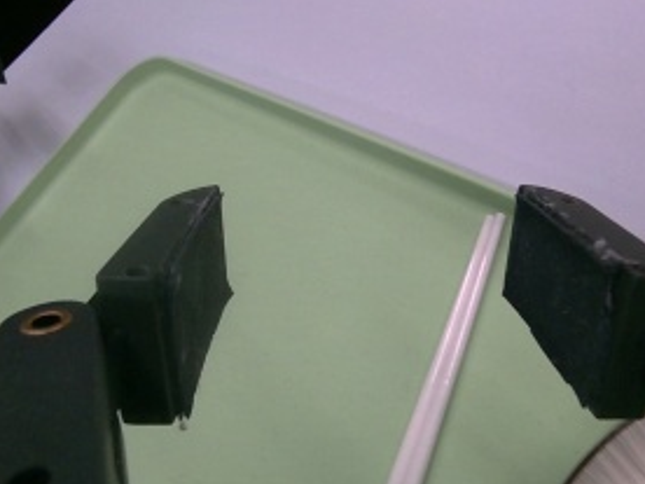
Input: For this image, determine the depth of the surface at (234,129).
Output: Roughly 0.309 metres from the viewpoint.
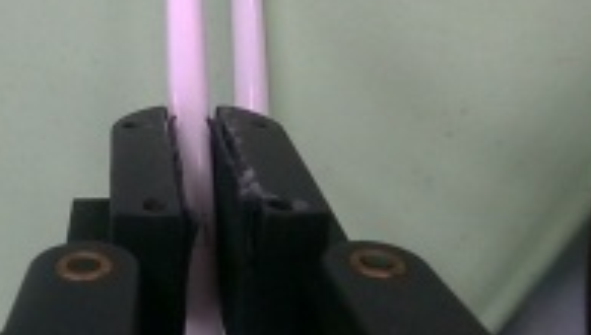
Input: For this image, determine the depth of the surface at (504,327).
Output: Roughly 0.120 metres from the viewpoint.
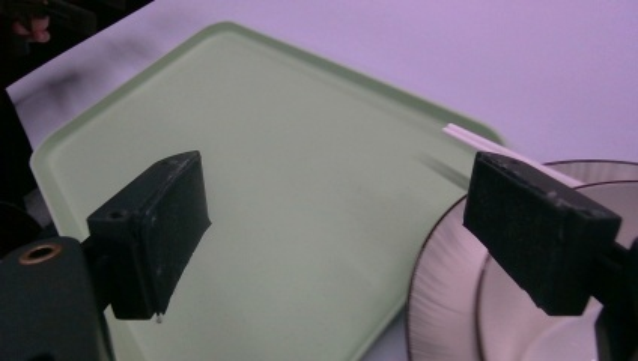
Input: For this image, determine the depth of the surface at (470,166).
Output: Roughly 0.217 metres from the viewpoint.
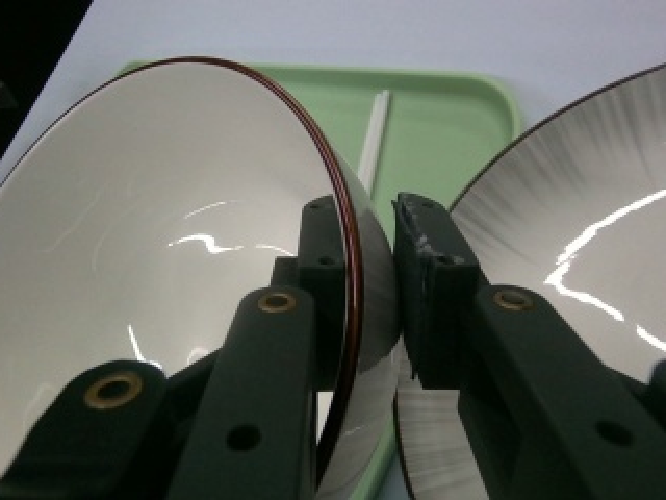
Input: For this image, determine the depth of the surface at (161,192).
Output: Roughly 0.173 metres from the viewpoint.
